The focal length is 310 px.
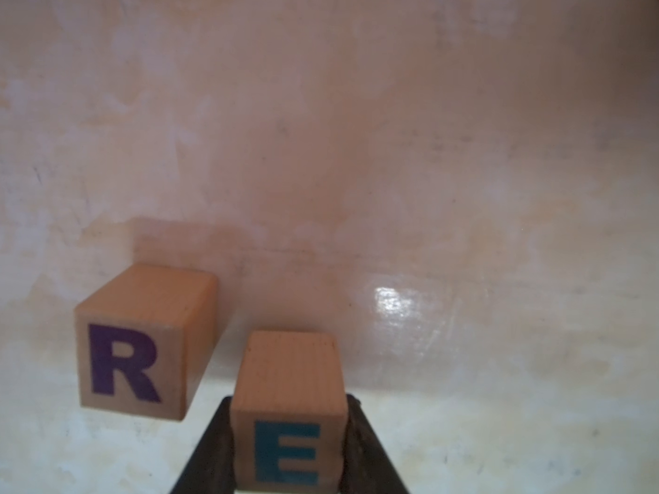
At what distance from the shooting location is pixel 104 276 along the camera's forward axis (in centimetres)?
9.9

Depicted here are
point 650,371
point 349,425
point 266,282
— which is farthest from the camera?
point 650,371

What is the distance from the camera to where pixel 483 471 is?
132mm

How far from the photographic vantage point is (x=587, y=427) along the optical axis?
0.130 meters

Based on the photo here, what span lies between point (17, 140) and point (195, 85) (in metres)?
0.061

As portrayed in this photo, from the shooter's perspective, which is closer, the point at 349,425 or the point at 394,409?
the point at 349,425

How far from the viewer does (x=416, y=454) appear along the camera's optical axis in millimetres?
128

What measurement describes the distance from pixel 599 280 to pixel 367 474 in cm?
9.6

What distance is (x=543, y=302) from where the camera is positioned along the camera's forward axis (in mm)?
115

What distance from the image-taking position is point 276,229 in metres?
0.100

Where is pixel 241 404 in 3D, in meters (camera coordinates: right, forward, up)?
(-0.022, 0.076, -0.036)

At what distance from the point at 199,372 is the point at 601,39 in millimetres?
141

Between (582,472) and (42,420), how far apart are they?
209 mm

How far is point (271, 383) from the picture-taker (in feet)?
0.273

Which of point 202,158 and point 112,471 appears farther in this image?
point 112,471

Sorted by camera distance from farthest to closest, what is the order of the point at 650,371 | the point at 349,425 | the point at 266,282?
the point at 650,371 → the point at 266,282 → the point at 349,425

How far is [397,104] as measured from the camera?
0.309ft

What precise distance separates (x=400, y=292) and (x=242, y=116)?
7.3 centimetres

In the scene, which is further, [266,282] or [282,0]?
[266,282]

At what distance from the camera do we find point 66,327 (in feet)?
0.336

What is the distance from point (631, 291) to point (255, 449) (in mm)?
125

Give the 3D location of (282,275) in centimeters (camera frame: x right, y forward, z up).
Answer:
(-1.6, 10.4, -0.9)

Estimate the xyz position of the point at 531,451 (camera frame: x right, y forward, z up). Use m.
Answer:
(0.073, 0.131, -0.070)
